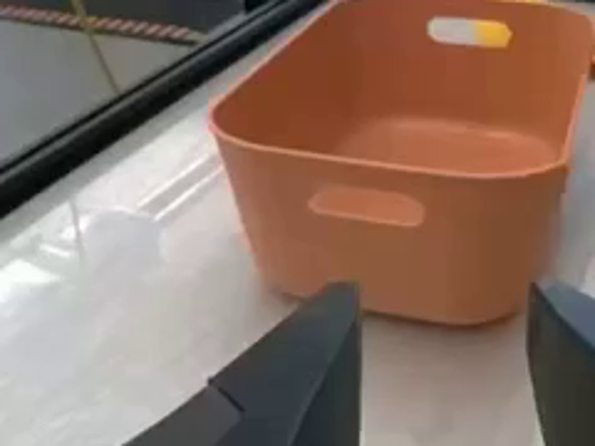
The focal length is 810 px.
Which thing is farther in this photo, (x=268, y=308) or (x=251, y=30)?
(x=251, y=30)

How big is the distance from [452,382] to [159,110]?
30.6 cm

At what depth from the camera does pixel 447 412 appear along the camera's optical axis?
10.87 inches

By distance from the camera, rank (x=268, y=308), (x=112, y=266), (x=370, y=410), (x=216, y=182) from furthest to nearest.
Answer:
(x=216, y=182) > (x=112, y=266) > (x=268, y=308) > (x=370, y=410)

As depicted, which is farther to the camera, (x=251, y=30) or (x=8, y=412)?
(x=251, y=30)

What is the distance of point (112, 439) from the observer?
0.28 meters

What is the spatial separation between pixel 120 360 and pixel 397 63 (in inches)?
9.24

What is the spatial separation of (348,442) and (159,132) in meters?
0.42

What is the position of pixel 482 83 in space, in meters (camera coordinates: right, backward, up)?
(0.104, -0.440, 0.078)

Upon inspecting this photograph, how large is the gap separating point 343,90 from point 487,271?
0.616ft

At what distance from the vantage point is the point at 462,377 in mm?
290

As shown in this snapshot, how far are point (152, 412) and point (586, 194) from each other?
235 mm

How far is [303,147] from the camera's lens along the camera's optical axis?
40.8 cm

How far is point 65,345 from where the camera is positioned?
32.7 cm

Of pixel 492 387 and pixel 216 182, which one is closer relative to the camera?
pixel 492 387

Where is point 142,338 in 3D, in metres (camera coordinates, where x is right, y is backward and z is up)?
(-0.060, -0.327, -0.045)

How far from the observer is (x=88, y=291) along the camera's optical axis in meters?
0.36

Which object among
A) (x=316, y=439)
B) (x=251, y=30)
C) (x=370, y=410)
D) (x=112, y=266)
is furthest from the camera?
(x=251, y=30)

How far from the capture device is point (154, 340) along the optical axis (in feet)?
1.07

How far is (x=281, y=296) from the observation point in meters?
0.34

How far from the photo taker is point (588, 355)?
3.26 inches

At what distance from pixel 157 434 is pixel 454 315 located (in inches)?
9.71

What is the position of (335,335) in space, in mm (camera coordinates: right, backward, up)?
(4, -88, -12)
